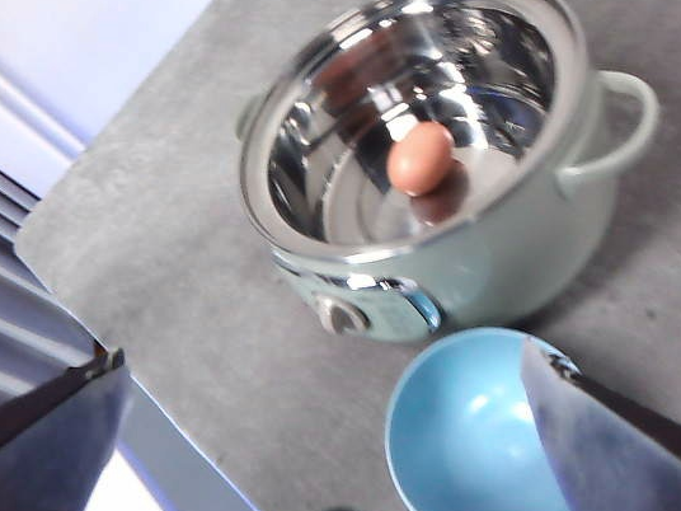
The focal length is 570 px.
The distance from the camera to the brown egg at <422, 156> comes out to 40.6 centimeters.
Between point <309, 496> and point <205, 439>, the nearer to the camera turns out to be point <309, 496>.
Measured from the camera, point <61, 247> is 72.6 centimeters away.
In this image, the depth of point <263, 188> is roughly 40.1 centimeters.
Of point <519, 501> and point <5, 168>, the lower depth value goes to point <519, 501>.
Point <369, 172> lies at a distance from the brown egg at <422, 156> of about 7.1 centimeters.
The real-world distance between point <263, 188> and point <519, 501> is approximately 25.4 centimeters.
